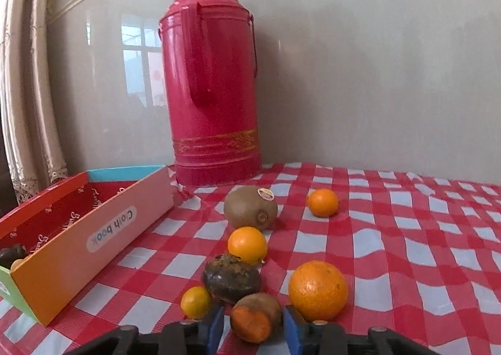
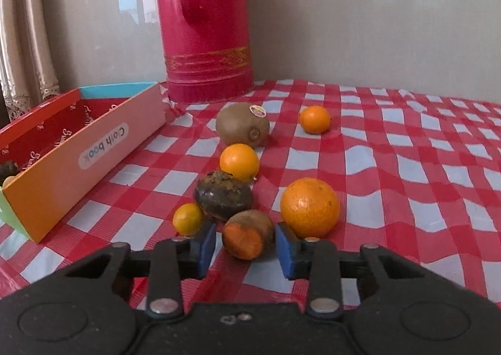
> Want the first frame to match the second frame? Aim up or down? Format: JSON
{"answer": "down"}
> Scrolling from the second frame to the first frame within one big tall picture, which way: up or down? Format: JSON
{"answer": "up"}
